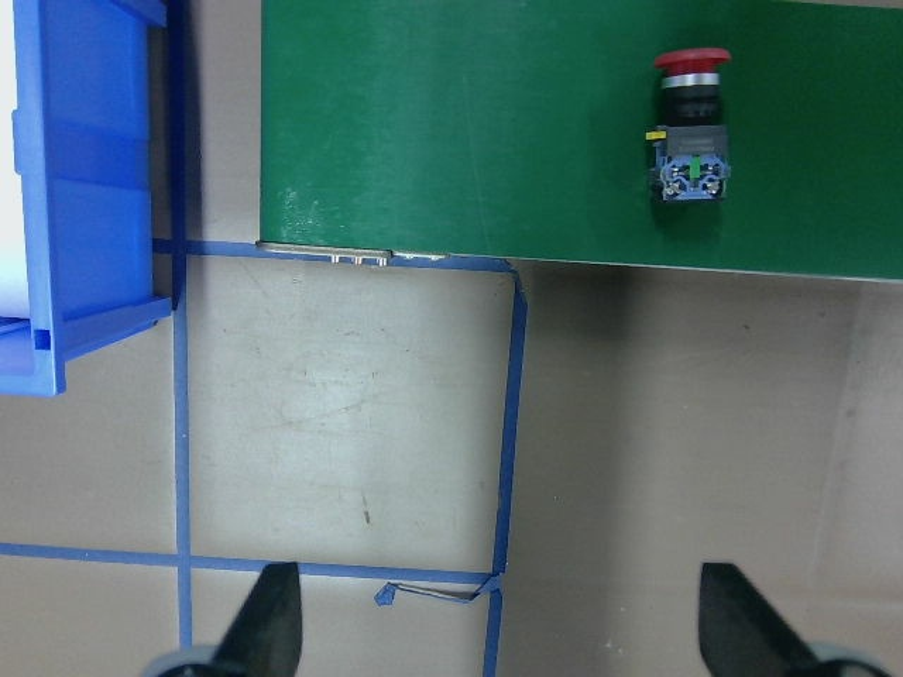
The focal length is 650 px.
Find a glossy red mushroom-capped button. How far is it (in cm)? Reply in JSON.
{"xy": [700, 59], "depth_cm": 34.4}
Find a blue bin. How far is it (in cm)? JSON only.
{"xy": [79, 120], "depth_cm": 35.1}
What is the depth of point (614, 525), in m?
0.491
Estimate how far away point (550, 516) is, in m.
0.490
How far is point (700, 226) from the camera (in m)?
0.380
